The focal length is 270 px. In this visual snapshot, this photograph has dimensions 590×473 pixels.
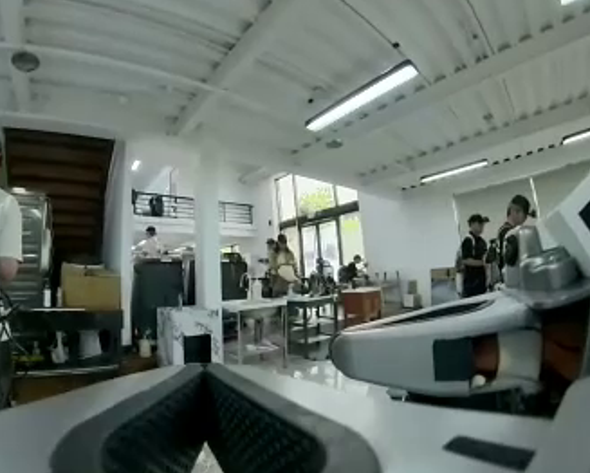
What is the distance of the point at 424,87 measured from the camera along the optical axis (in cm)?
279.4

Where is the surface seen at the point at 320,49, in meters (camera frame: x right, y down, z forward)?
(0.298, -1.559, 2.125)

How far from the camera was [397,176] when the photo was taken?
5.063 m

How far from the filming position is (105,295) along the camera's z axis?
2053mm

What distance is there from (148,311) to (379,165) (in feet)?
14.803

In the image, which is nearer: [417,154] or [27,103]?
[27,103]

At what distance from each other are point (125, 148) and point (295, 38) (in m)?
2.119

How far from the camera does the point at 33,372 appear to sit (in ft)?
4.103

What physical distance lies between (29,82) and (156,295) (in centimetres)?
254.3

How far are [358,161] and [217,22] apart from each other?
354.7 centimetres

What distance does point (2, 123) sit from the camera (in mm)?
1517

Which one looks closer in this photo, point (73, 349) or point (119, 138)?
point (73, 349)

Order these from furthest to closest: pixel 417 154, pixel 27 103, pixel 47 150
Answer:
pixel 417 154 → pixel 47 150 → pixel 27 103

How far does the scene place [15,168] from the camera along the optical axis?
2.020m

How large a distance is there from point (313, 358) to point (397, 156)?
11.499 ft

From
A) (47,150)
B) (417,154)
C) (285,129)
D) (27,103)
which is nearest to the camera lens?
(27,103)

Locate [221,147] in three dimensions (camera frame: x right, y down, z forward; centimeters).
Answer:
(-87.9, -113.2, 323.5)

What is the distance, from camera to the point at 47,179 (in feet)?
7.917

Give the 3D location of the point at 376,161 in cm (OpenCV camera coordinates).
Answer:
(145.9, -129.4, 491.1)

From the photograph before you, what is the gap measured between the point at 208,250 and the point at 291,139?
76.81 inches

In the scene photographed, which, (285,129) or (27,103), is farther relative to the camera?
(285,129)

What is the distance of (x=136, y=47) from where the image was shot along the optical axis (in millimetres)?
1629

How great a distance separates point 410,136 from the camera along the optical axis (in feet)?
13.090
